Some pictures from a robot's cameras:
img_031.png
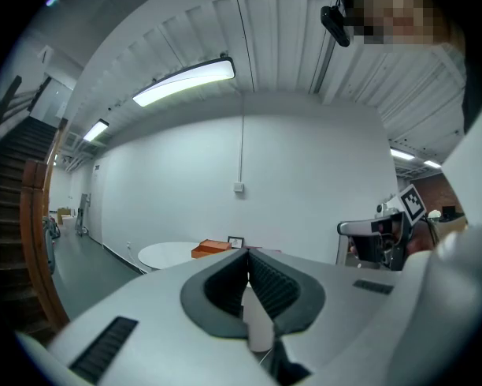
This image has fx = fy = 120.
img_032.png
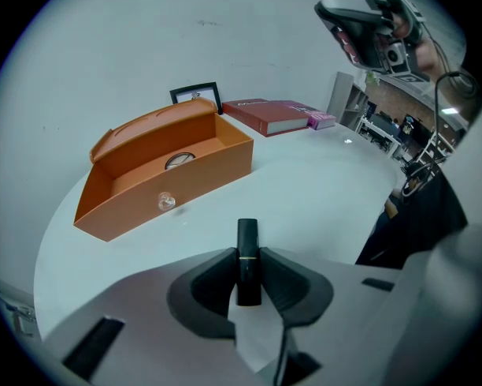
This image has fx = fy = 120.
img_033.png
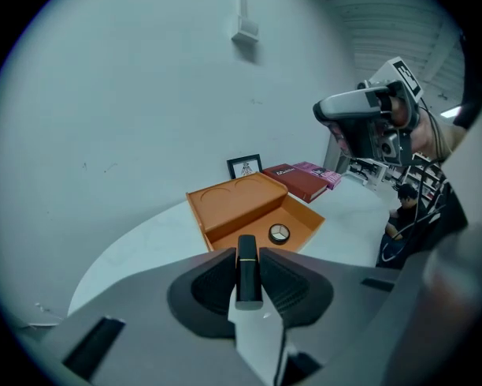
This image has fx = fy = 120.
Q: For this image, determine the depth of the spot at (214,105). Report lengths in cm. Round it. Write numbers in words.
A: Thirty-two centimetres.
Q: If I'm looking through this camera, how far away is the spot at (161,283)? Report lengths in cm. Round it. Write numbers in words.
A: Five centimetres.
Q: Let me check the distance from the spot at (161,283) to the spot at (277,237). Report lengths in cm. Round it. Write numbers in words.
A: Twenty-five centimetres.
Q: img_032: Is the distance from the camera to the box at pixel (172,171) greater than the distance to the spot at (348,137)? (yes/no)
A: No.
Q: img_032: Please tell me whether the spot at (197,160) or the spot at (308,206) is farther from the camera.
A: The spot at (308,206).
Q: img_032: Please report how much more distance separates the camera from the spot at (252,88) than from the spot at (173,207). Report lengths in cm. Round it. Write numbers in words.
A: Twenty-four centimetres.
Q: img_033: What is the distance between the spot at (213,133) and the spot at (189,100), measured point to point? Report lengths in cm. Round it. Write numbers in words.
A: Thirteen centimetres.
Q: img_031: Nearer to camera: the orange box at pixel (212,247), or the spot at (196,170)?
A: The orange box at pixel (212,247).
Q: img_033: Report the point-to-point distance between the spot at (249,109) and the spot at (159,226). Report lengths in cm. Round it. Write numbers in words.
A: Fifty centimetres.
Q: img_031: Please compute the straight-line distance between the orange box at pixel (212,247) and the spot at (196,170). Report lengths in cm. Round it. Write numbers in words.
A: Eighty-two centimetres.
